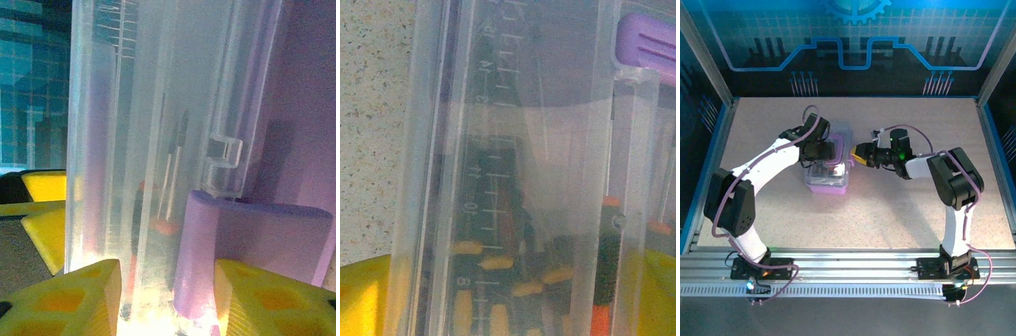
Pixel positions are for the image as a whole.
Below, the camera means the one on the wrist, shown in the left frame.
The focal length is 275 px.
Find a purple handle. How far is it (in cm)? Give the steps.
Position in the image: (253, 245)
Endpoints: (179, 252), (316, 272)
Apparent span = √((316 - 179)² + (272 - 252)²) = 138 px
True span ≈ 5.0 cm
Distance from the camera = focal length × true span / apparent span = 275 × 5.0 / 138 = 10.0 cm
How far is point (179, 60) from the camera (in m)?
0.088
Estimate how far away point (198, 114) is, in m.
0.093
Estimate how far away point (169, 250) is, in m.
0.105
